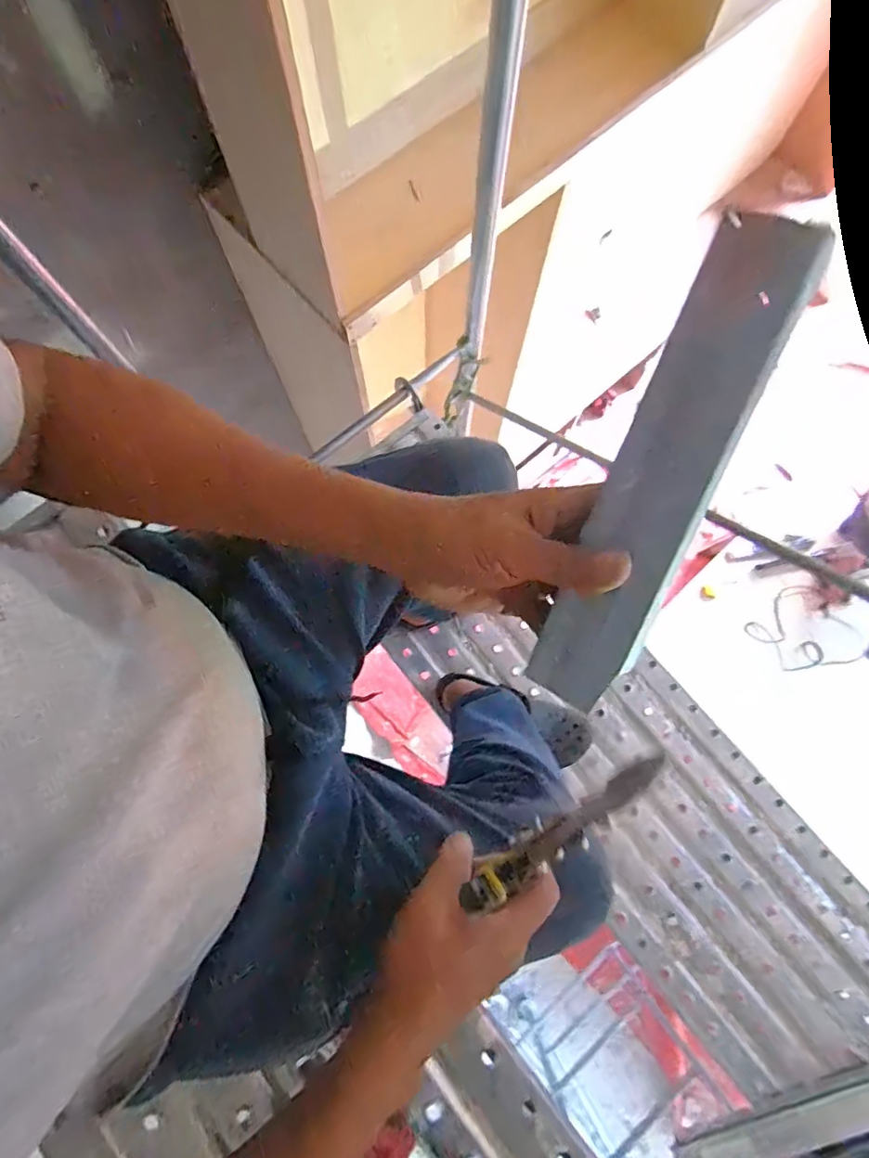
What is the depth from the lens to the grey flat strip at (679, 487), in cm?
27.5
